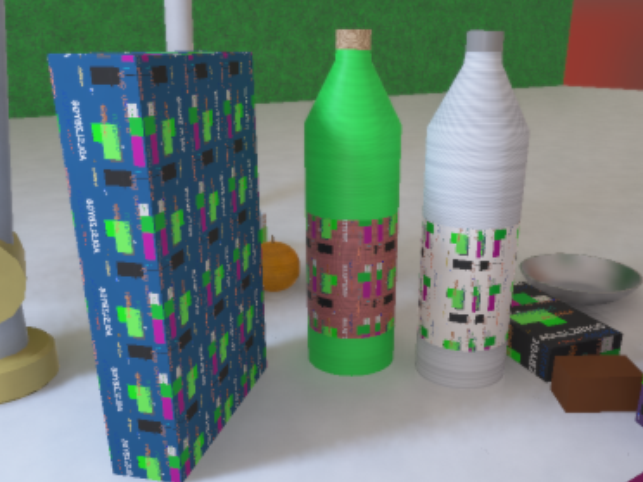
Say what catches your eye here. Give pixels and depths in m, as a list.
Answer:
- bowl [581, 277]: 0.847 m
- bottle [471, 221]: 0.536 m

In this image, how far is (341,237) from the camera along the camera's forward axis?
572mm

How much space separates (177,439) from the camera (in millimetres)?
447

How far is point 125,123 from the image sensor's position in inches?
15.27

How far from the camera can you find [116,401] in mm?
451

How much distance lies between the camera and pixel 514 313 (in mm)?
659

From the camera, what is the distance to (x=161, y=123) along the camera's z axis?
1.333ft

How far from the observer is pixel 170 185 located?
420 mm

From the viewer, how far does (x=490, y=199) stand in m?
0.530
